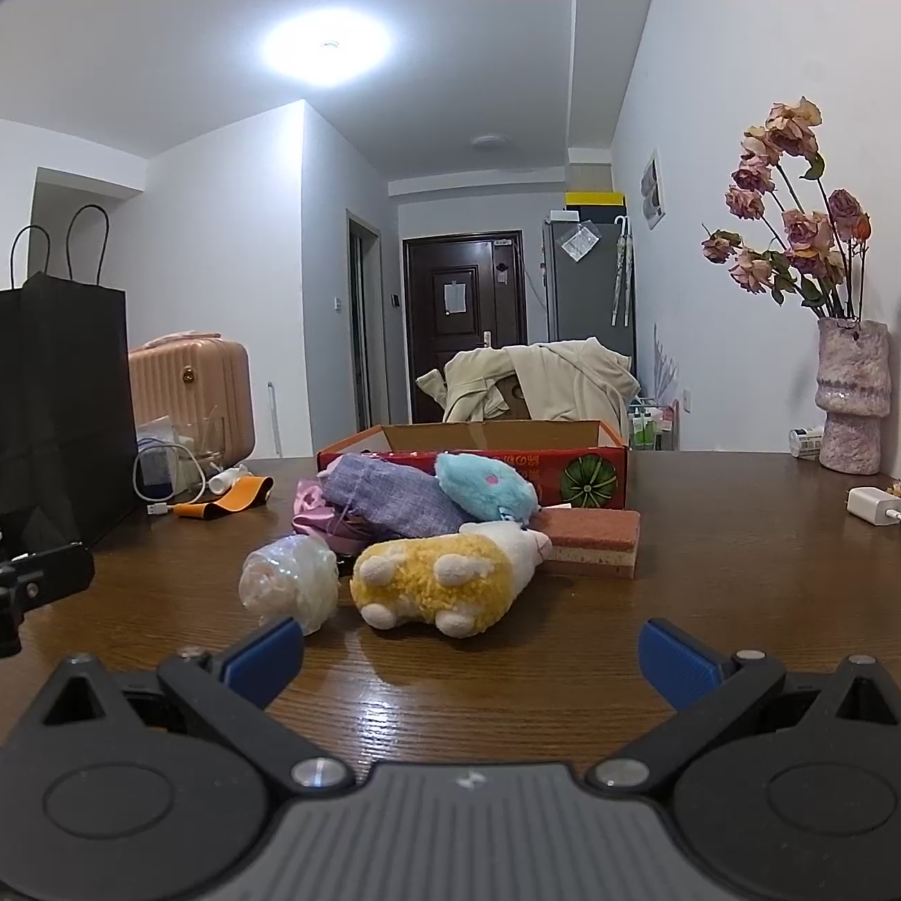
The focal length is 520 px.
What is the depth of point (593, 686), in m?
0.25
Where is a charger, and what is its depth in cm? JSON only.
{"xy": [872, 502], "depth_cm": 42.2}
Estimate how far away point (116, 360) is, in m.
0.57
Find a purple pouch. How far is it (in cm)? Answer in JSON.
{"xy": [396, 502], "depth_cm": 38.8}
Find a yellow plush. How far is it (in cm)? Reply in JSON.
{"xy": [443, 575], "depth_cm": 28.2}
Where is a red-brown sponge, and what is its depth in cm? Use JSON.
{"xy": [597, 537], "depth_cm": 36.9}
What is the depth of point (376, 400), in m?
4.28
